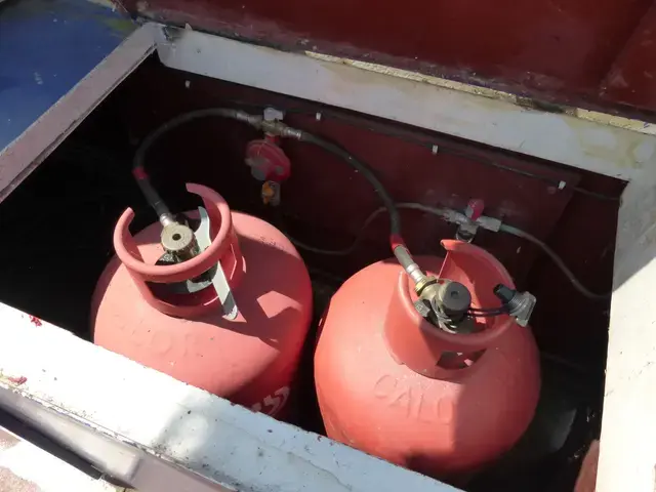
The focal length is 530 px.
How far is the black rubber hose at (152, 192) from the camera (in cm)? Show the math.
Edges: (244, 111), (160, 221)
Physical span ≈ 28.3 cm
Span in pixels = √((244 − 160)² + (221 − 111)²) = 138 px
Depth = focal length × physical span / span in pixels = 530 × 28.3 / 138 = 108.7 cm
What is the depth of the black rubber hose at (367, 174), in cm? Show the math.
Edges: (308, 132), (406, 248)
Physical span ≈ 30.5 cm
Span in pixels = √((406 − 308)² + (248 − 132)²) = 152 px
Depth = focal length × physical span / span in pixels = 530 × 30.5 / 152 = 106.3 cm
